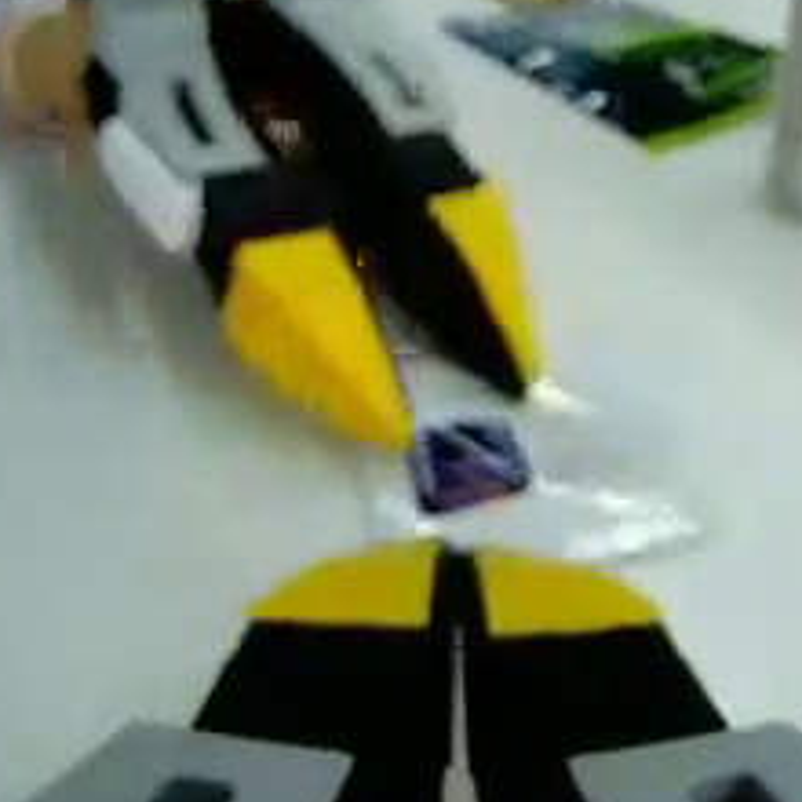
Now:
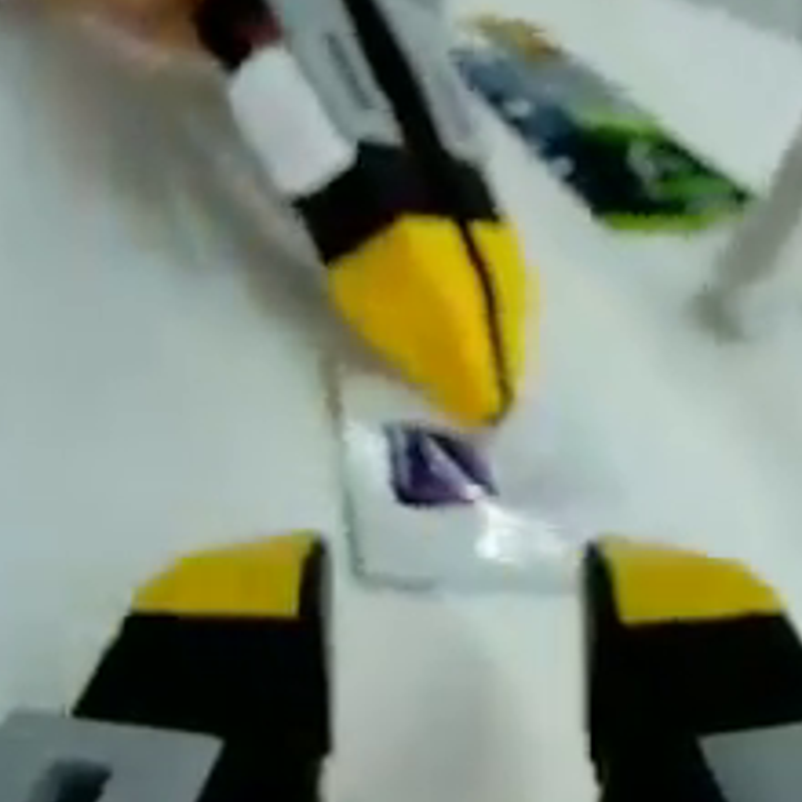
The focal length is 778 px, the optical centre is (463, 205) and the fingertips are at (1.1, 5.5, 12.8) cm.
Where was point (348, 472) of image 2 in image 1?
[371, 493]
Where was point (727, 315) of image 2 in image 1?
[796, 198]
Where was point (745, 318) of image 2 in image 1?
out of view
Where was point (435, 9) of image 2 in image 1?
out of view
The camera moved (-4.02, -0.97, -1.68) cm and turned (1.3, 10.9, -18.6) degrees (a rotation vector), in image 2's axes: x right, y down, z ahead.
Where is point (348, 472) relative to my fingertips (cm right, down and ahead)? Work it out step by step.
Match in image 1: (371, 493)
Lens distortion: noticeable, but triangulation still works here
With the camera's turn undone = (371, 493) rotated by (-1.3, -10.9, 18.6) degrees = (119, 457)
Parallax in x = 119 − 348 = -229 px
Pixels from centre = 119 − 463 = -344 px
Depth = (focal length × move right − pixels from centre × move ahead) ÷ parallax = (778 × (-4.02) − (-344) × (-1.68)) ÷ (-229) = (-3127.56 − 577.92) ÷ (-229) = -3705.48 ÷ (-229) = 16.2 cm
Right of the camera ≈ -2.5 cm
Down from the camera ≈ 5.8 cm
Offset = (right, down, depth) − fingertips = (-2.5, 5.8, 16.2) − (1.1, 5.5, 12.8) = (-3.6, 0.3, 3.4) cm
Would closing now pinch that exact spot? no
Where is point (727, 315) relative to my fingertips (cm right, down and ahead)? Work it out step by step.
Match in image 1: (796, 198)
Lens distortion: noticeable, but triangulation still works here
With the camera's turn undone = (796, 198) rotated by (-1.3, -10.9, 18.6) degrees = (618, 293)
Parallax in x = 618 − 727 = -109 px
Pixels from centre = 618 − 463 = 155 px
Depth = (focal length × move right − pixels from centre × move ahead) ÷ parallax = (778 × (-4.02) − 155 × (-1.68)) ÷ (-109) = (-3127.56 − (-260.4)) ÷ (-109) = -2867.16 ÷ (-109) = 26.3 cm
Right of the camera ≈ 9.4 cm
Down from the camera ≈ 3.9 cm
Offset = (right, down, depth) − fingertips = (9.4, 3.9, 26.3) − (1.1, 5.5, 12.8) = (8.3, -1.6, 13.5) cm
Would closing now pinch that exact spot? no
